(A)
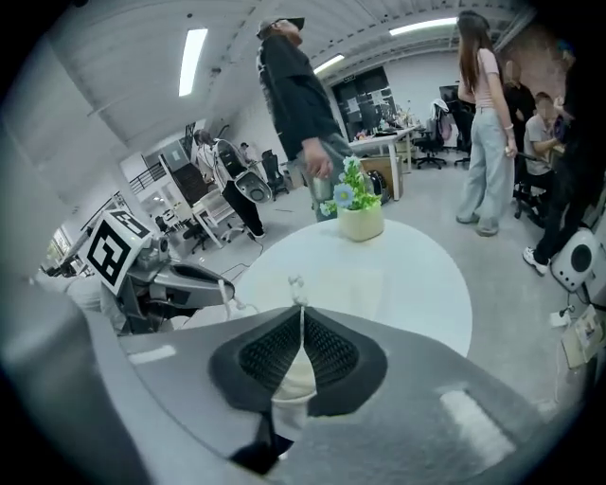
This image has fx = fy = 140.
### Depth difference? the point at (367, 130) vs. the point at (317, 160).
about 3.8 feet

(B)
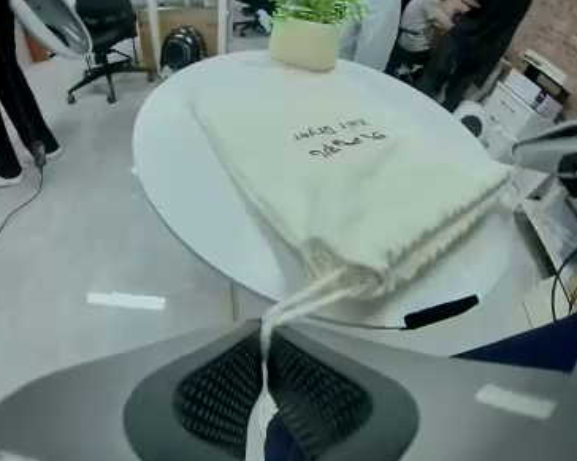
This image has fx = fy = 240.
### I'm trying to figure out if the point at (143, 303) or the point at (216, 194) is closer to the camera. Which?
the point at (216, 194)

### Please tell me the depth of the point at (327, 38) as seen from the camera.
about 1.0 feet

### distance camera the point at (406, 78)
about 6.6 feet

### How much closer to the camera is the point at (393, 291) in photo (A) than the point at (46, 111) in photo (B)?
2.8 feet

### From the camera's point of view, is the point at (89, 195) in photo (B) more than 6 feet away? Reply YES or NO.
NO

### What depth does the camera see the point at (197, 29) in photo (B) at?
about 4.2 feet

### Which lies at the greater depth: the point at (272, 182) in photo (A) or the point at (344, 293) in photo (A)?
the point at (272, 182) in photo (A)

